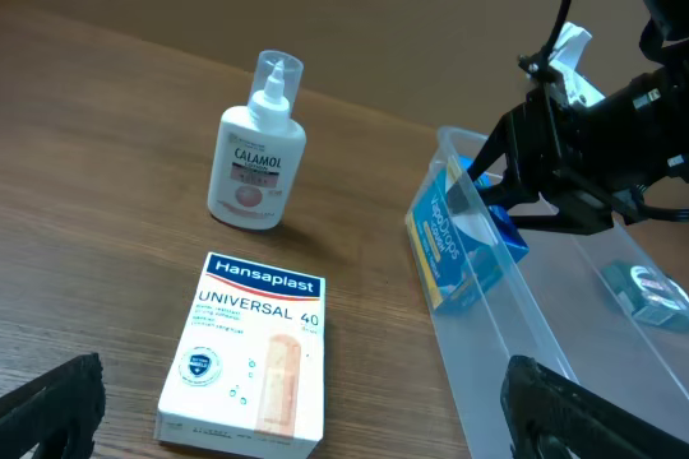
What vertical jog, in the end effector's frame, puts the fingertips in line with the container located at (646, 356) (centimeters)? Shift 13.0 centimeters down.
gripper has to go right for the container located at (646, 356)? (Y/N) Y
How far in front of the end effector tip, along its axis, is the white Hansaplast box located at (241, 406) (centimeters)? About 7.3 centimeters, forward only.
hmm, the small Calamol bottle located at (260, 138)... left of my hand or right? Should be left.
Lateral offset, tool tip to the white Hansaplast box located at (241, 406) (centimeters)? 3.1 centimeters left, approximately.
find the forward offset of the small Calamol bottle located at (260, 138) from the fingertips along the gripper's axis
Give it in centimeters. About 21.5 centimeters, forward only.
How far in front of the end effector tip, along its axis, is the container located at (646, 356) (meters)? 0.145 meters in the pointing direction.
